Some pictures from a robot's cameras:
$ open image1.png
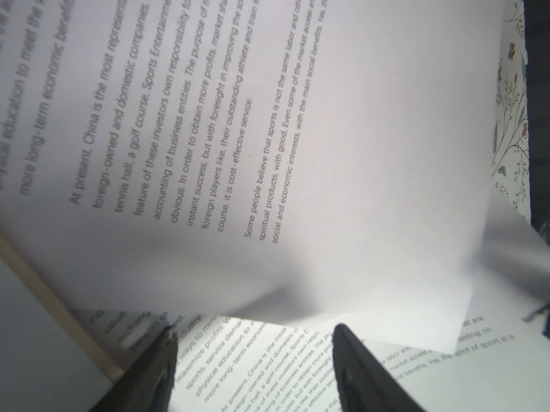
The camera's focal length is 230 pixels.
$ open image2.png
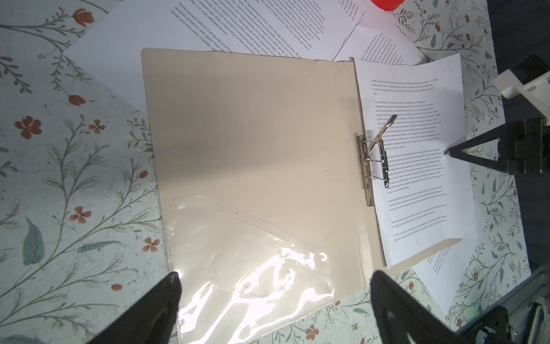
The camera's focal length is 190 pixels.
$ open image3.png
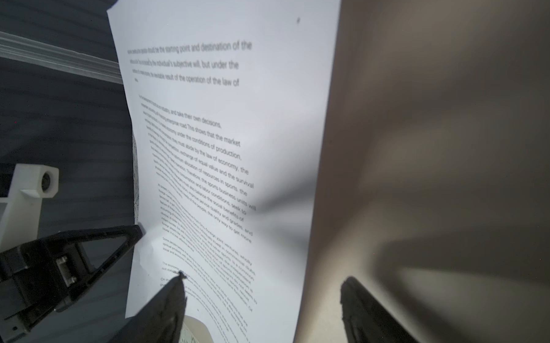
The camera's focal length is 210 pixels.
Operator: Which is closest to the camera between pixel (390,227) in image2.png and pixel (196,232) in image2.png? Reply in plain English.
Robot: Pixel (196,232) in image2.png is nearer the lens.
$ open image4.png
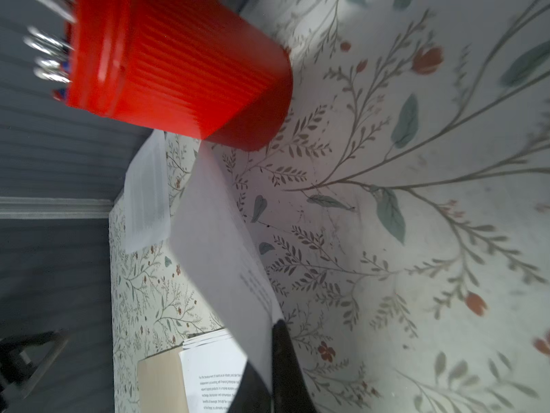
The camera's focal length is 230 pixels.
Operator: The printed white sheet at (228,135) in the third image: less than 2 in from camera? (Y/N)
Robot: N
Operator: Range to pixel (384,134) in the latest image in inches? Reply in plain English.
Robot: Approximately 6.1 in.
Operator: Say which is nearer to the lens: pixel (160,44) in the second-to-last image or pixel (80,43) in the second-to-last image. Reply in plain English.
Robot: Pixel (160,44) in the second-to-last image.
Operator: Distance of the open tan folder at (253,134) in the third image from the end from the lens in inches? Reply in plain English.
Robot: Its depth is about 9.1 in.
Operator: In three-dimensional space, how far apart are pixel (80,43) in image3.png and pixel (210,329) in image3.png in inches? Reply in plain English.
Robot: I get 30.8 in.
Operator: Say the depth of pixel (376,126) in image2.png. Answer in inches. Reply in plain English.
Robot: Depth: 12.0 in.
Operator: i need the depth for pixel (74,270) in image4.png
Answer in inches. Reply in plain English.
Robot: The depth is 27.8 in.
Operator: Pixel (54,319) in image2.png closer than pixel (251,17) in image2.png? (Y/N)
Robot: Y
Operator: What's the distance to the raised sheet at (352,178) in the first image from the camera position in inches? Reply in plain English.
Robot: Its depth is about 4.7 in.
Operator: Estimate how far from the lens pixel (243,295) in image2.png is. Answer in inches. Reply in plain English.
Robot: 8.4 in.
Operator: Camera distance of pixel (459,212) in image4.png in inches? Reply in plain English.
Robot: I'd say 5.0 in.
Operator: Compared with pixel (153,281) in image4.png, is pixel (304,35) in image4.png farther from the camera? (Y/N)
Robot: N
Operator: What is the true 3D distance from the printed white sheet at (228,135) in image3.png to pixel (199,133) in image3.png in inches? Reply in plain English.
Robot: About 1.1 in, straight-line.
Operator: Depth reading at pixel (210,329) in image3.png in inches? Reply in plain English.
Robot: Roughly 8.6 in from the viewpoint.
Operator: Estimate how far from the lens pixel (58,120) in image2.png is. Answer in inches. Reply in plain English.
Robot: Estimated at 6.6 in.
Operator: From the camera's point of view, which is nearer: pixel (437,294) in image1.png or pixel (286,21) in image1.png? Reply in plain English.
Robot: Looks like pixel (286,21) in image1.png.
